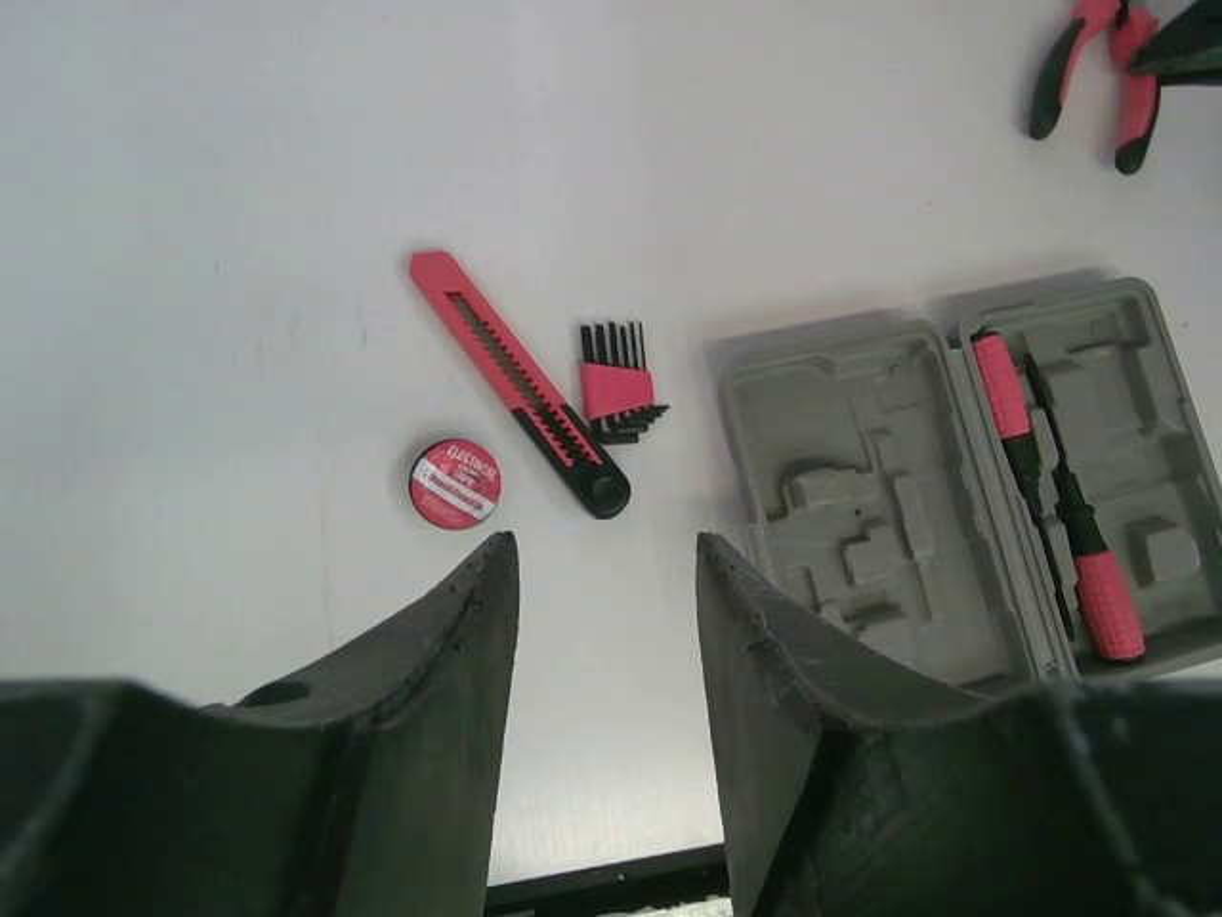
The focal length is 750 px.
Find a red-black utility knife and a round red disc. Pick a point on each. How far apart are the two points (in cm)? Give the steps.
Red-black utility knife: at (518, 379), depth ~ 35.7 cm
Round red disc: at (455, 484), depth ~ 34.6 cm
Gap in the image plane ~ 5.7 cm
Depth gap = 35.7 - 34.6 = 1.1 cm
Straight-line distance = sqrt(gap in the image plane**2 + depth gap**2) = sqrt(5.7**2 + 1.1**2) = 5.8 cm
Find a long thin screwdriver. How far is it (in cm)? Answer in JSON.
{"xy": [1026, 461], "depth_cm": 37.3}
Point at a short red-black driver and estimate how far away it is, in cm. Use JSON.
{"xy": [1007, 400], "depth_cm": 37.4}
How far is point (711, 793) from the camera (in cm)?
34.9
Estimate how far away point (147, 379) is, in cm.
34.6
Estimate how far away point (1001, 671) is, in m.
0.368
